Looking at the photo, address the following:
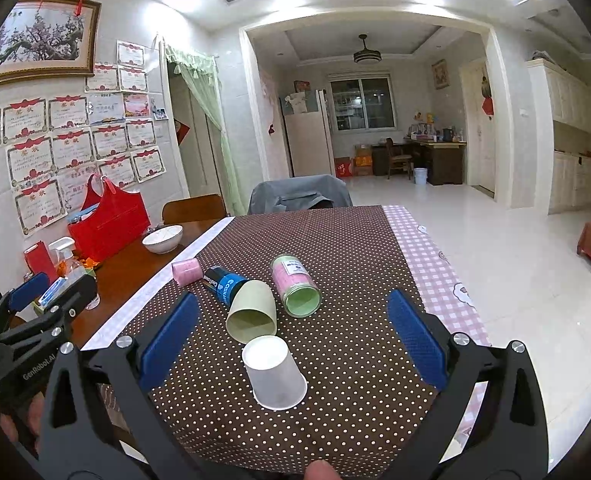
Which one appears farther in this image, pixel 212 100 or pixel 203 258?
pixel 212 100

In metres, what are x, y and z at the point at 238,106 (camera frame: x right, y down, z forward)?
(-0.638, -1.485, 2.264)

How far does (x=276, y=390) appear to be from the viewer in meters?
0.24

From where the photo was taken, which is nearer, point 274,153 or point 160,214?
point 160,214

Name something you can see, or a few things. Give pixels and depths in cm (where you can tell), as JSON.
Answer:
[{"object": "blue-and-black can", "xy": [223, 283], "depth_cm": 42.0}, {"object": "dotted brown tablecloth", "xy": [349, 256], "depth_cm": 59.2}, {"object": "small pink cup", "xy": [186, 270], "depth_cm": 53.8}, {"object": "pale green cup", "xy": [251, 312]}]

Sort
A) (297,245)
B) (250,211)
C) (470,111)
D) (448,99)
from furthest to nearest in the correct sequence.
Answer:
(448,99), (470,111), (250,211), (297,245)

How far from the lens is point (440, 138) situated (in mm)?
3445

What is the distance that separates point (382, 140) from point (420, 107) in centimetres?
126.5

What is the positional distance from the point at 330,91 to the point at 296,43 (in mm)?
1550

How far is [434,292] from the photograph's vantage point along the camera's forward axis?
405 mm

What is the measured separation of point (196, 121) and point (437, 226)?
288.4cm

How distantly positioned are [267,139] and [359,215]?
2.16 metres

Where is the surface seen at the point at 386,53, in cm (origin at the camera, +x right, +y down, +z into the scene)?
(196.3, -391.5, 354.3)

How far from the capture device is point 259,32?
2011 mm

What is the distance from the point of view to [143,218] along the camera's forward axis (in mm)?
1034

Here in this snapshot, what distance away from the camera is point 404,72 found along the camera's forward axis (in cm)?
381.0

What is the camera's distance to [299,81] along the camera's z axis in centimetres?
369.4

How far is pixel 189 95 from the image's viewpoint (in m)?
2.10
